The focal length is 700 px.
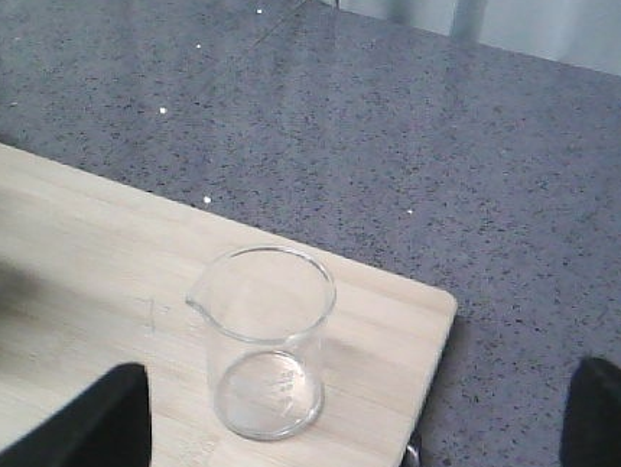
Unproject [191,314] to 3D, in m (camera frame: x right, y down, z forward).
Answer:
(-0.053, 0.036, 0.325)

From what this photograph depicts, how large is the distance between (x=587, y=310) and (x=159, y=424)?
222mm

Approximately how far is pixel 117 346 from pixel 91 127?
0.203 m

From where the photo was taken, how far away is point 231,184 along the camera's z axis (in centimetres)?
43.0

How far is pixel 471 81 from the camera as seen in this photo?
21.73 inches

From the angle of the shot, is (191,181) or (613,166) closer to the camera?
(191,181)

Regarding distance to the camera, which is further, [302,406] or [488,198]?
[488,198]

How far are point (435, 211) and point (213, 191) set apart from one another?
133 mm

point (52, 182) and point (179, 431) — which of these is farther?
point (52, 182)

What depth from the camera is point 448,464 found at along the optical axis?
0.292 metres

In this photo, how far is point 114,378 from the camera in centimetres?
10.9

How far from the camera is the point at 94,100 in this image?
0.491 m

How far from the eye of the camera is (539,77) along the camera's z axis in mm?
566

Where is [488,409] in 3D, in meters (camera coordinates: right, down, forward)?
(0.080, 0.079, 0.313)

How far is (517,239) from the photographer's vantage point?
0.406 m

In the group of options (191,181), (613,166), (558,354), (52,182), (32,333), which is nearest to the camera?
(32,333)

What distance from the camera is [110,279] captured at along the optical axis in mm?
339

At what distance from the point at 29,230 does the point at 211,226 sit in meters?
0.087

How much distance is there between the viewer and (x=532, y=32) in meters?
0.597

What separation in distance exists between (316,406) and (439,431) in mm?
58

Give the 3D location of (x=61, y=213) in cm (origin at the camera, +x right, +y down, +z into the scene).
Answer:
(-12.6, -1.0, 37.3)

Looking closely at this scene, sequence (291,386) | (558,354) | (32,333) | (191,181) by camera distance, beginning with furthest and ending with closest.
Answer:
(191,181)
(558,354)
(32,333)
(291,386)

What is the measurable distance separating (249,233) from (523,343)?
14.9 cm
